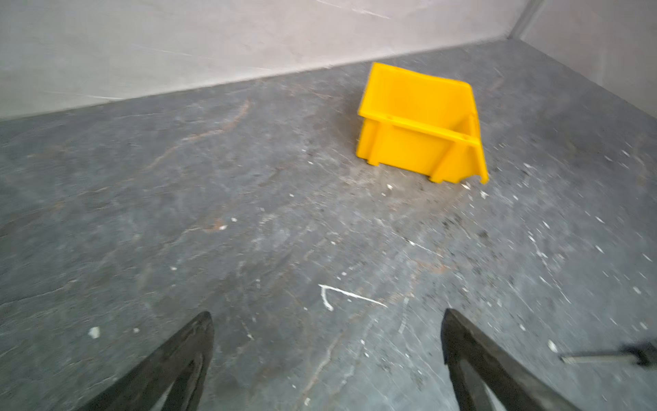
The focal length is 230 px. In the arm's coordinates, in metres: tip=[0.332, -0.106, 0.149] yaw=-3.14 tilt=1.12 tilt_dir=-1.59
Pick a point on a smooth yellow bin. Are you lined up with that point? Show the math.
Smooth yellow bin: at (421, 136)
Spot straight below the gripper: (319, 361)
Offset right in the image ~ 0.121 m
Offset up in the image ~ 0.210 m
Image right, in the arm's axes = (cos(yaw), sin(yaw)) = (cos(-3.14), sin(-3.14)) = (-1.000, -0.002)
Image up, in the arm's axes = (-sin(yaw), cos(yaw)) = (0.002, -1.000)
Move = offset right * image right + offset up * image up = 0.121 * (-1.000, -0.002) + 0.210 * (0.002, -1.000) = (-0.121, -0.210) m
Goal = tip + move = (0.332, -0.106) + (-0.121, -0.210) = (0.211, -0.316) m
Distance to move = sqrt((-0.121)**2 + (-0.210)**2) = 0.242 m
Lined up (within 0.02 m)? 0.242 >= 0.02, so no
